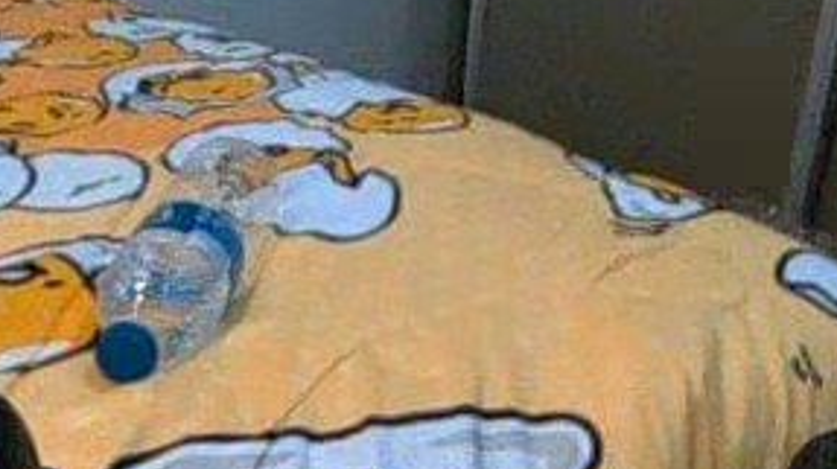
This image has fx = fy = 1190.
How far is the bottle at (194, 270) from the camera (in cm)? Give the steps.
Actual span ~ 6.3 cm
Endpoints: (140, 228), (237, 304)
Span in pixels = sqrt((237 - 140)**2 + (304 - 228)**2) = 123 px
Distance = focal length * actual span / span in pixels = 1190 * 6.3 / 123 = 61.0 cm
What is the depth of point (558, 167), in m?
0.850
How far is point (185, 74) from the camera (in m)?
1.095
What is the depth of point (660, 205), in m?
0.793
